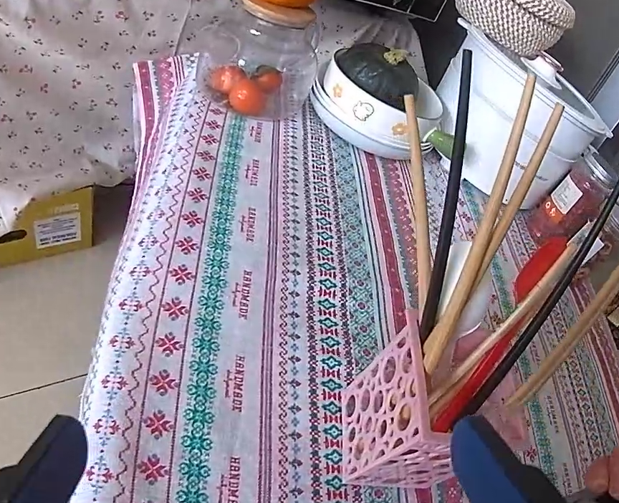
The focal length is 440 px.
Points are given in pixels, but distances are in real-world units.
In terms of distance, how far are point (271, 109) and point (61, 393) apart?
1.478ft

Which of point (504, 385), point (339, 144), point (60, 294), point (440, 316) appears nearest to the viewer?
point (440, 316)

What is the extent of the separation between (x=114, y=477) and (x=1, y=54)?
1.624ft

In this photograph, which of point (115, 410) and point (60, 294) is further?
point (60, 294)

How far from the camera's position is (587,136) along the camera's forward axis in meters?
0.465

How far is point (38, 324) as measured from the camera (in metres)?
0.538

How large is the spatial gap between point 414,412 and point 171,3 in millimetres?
541

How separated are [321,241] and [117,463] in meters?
0.248

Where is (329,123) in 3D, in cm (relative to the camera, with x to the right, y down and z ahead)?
(2.4, -14.8, 49.6)

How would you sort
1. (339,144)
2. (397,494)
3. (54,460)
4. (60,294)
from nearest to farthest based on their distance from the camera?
(54,460)
(397,494)
(339,144)
(60,294)

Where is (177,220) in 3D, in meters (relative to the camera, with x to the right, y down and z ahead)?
(-0.104, -0.026, 0.340)

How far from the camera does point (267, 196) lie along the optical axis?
15.61 inches

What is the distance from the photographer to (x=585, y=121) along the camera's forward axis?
443mm

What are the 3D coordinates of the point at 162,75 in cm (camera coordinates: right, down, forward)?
(-18.9, -23.8, 53.1)

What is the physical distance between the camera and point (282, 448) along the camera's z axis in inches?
10.02

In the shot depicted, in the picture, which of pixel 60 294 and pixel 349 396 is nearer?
pixel 349 396

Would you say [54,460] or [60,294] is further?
[60,294]

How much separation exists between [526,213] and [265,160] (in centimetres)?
39.7

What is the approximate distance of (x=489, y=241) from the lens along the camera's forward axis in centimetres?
18.6

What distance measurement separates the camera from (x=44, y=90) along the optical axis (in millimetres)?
473

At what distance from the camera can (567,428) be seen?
357 mm

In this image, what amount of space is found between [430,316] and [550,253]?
0.275 ft

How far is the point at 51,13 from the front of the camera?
40.3 cm
